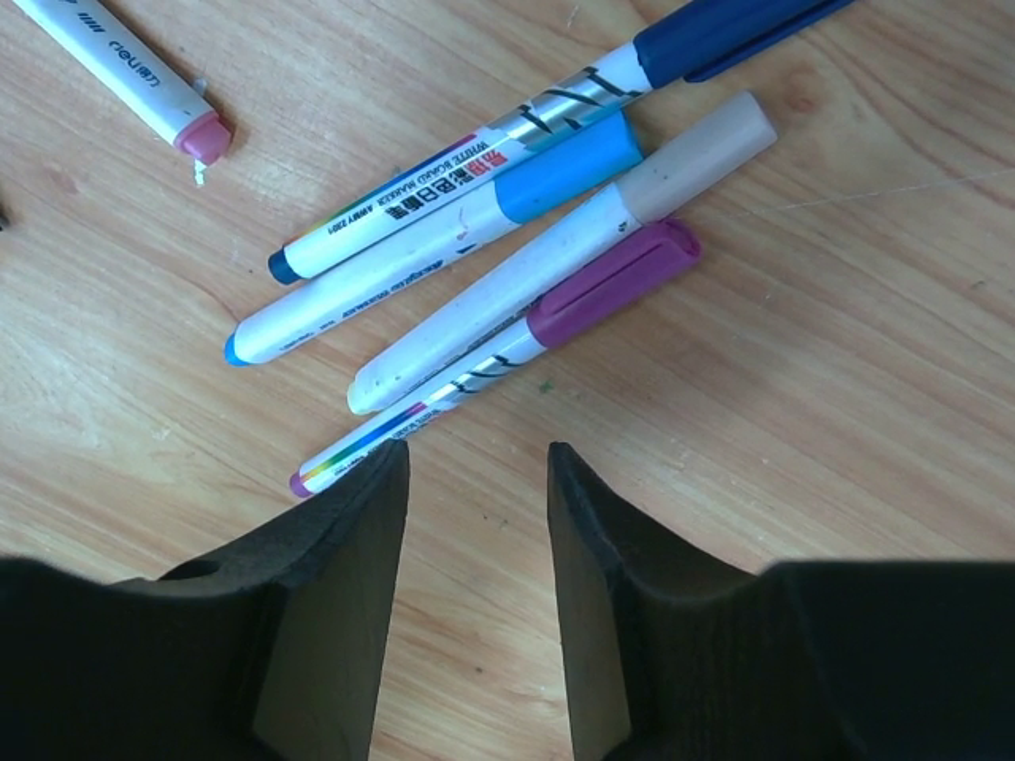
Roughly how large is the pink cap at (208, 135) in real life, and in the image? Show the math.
Actual span ≈ 1.1 cm
Edge pixels: (190, 155), (221, 123)
Span in the image = √((221 - 190)² + (155 - 123)²) = 45 px
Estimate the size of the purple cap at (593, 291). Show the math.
Actual span ≈ 4.2 cm
Edge pixels: (531, 329), (690, 233)
Span in the image = √((690 - 531)² + (329 - 233)²) = 186 px
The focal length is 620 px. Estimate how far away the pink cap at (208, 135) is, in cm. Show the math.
Depth = focal length · actual span / span in the image = 620 · 1.1 / 45 = 15.2 cm
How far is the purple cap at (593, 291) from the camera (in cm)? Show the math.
Depth = focal length · actual span / span in the image = 620 · 4.2 / 186 = 14.0 cm
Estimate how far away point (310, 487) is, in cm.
19.1
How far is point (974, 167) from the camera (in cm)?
12.1
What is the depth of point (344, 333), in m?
0.172
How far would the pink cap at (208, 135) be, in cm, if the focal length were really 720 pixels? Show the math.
Depth = focal length · actual span / span in the image = 720 · 1.1 / 45 = 17.6 cm
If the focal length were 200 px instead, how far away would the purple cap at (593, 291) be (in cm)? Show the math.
Depth = focal length · actual span / span in the image = 200 · 4.2 / 186 = 4.5 cm
